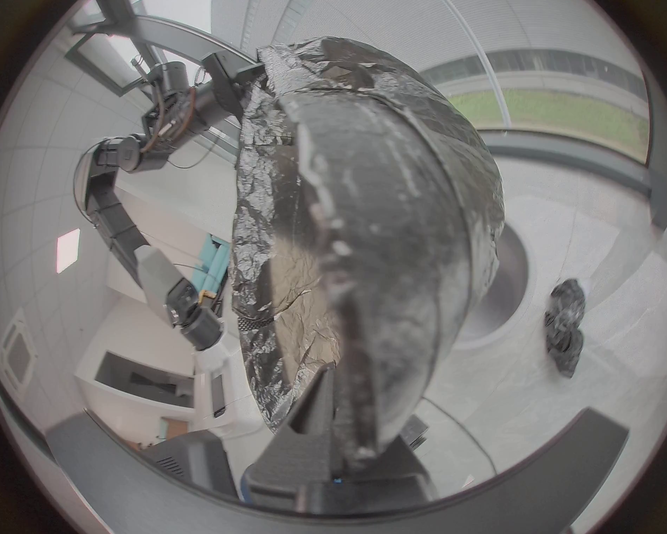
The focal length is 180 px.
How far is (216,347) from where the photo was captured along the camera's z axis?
0.334 meters

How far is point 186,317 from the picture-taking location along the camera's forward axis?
0.313 metres

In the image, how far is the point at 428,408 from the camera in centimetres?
34.1

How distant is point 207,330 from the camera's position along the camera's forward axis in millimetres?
339

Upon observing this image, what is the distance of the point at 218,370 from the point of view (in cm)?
30.4

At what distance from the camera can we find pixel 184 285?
32.1 cm

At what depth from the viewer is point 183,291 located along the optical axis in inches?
12.44
